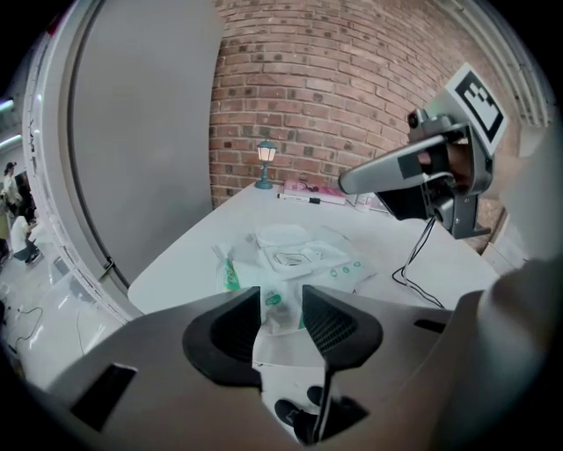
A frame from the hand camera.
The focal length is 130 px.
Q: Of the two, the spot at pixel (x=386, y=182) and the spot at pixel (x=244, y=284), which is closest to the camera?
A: the spot at pixel (x=386, y=182)
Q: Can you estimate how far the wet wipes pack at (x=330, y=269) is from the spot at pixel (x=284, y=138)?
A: about 56.0 centimeters
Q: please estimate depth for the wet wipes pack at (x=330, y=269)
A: about 13.6 centimeters
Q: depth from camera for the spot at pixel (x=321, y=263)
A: about 14.0 centimeters
